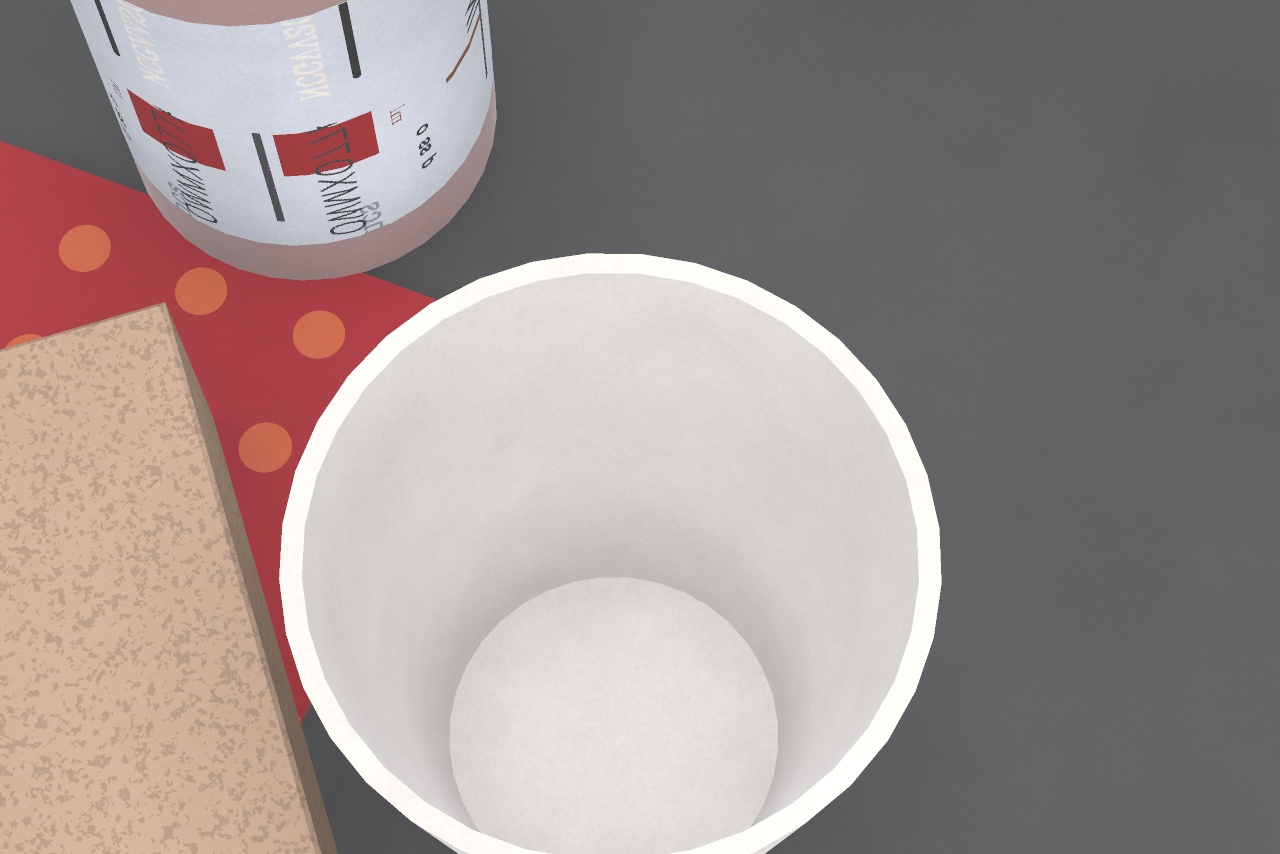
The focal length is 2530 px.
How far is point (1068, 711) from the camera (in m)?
0.43
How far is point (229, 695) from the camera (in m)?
0.38
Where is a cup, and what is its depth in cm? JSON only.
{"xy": [610, 563], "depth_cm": 43.2}
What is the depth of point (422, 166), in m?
0.44
